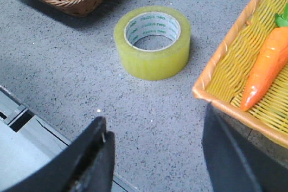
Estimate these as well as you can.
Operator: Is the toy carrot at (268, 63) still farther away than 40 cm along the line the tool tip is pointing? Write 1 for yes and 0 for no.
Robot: 0
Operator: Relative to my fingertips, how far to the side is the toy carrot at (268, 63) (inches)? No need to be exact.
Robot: 6 in to the right, approximately.
